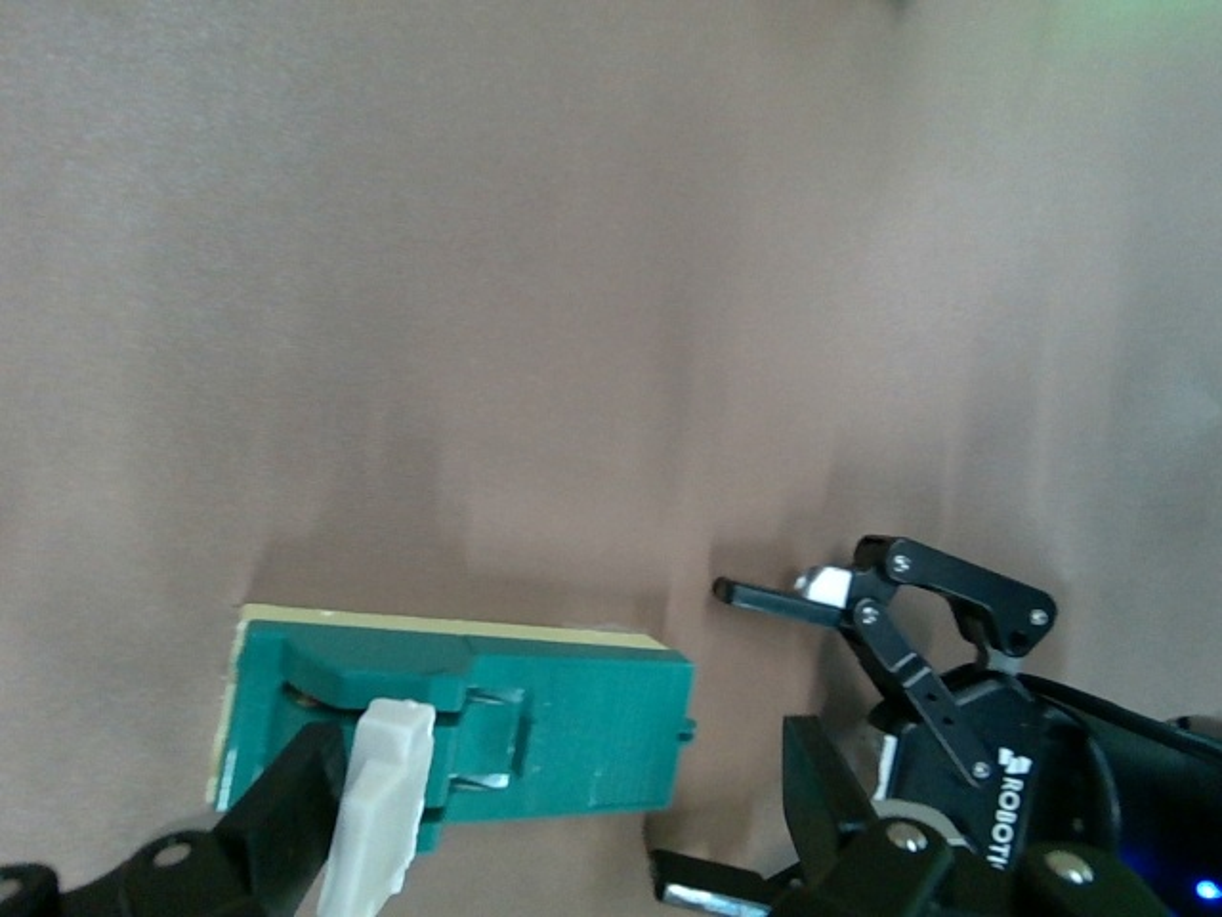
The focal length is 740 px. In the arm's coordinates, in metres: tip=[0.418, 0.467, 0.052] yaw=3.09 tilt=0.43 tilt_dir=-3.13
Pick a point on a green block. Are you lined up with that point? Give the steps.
Green block: at (556, 734)
Where the gripper would land: (536, 697)
Offset right in the picture ≈ 0.005 m
Offset up in the picture ≈ -0.011 m
Picture right, in the arm's axes = (cos(yaw), sin(yaw)) = (cos(3.09), sin(3.09)) = (-0.999, 0.052)
Picture up, in the arm's axes = (-sin(yaw), cos(yaw)) = (-0.052, -0.999)
Move = offset right * picture right + offset up * picture up = 0.005 * (-0.999, 0.052) + (-0.011) * (-0.052, -0.999) = (-0.004, 0.011) m
Goal = tip + move = (0.418, 0.467) + (-0.004, 0.011) = (0.414, 0.478) m
Distance to move = sqrt((-0.004)^2 + 0.011^2) = 0.012 m
Lined up (within 0.02 m)? 0.012 < 0.02, so yes
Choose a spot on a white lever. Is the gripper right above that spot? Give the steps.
White lever: at (377, 805)
Where the gripper would land: (536, 697)
Offset right in the picture ≈ -0.043 m
Offset up in the picture ≈ 0.004 m
Picture right, in the arm's axes = (cos(yaw), sin(yaw)) = (cos(3.09), sin(3.09)) = (-0.999, 0.052)
Picture up, in the arm's axes = (-sin(yaw), cos(yaw)) = (-0.052, -0.999)
Move = offset right * picture right + offset up * picture up = -0.043 * (-0.999, 0.052) + 0.004 * (-0.052, -0.999) = (0.043, -0.006) m
Goal = tip + move = (0.418, 0.467) + (0.043, -0.006) = (0.461, 0.461) m
Distance to move = sqrt(0.043^2 + (-0.006)^2) = 0.043 m
Lined up (within 0.02 m)? 0.043 >= 0.02, so no
